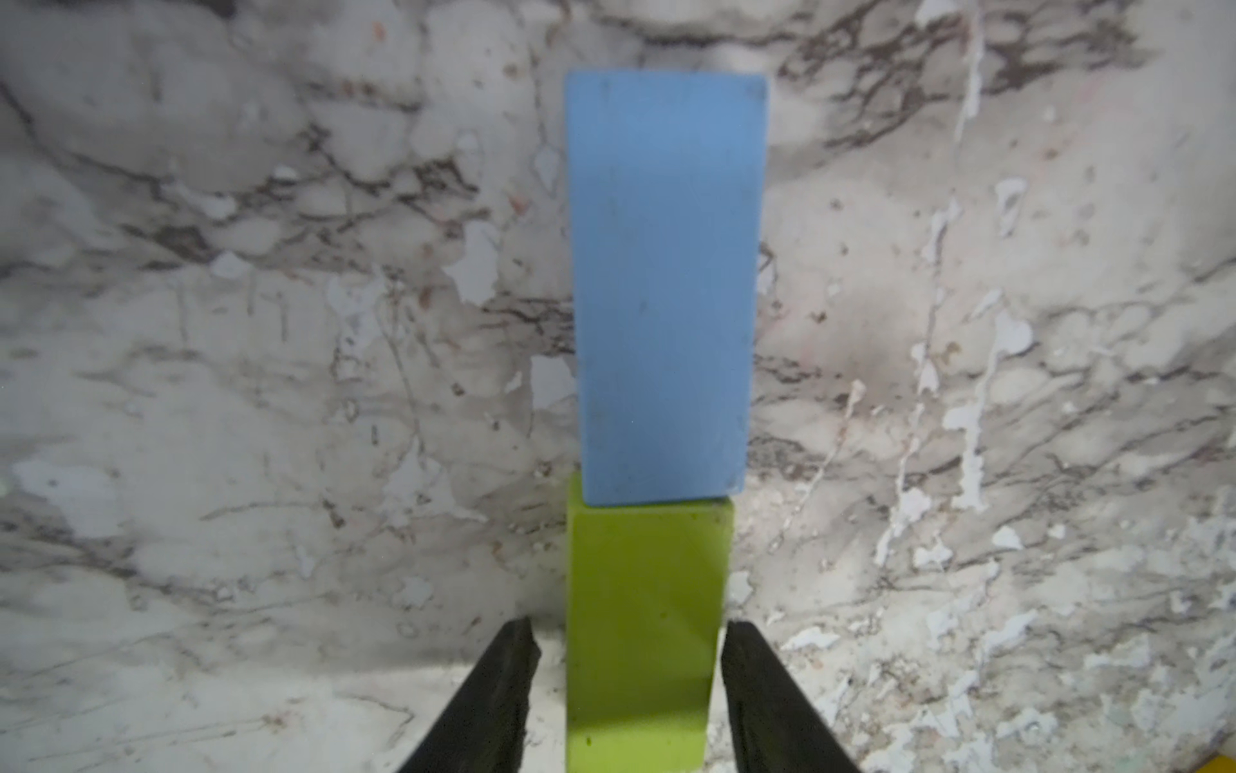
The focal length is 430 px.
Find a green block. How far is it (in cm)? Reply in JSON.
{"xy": [649, 554], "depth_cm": 7.6}
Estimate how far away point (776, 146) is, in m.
0.077
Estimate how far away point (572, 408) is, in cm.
8.5
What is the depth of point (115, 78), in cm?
6.3
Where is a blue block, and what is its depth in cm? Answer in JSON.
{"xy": [658, 366], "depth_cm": 6.8}
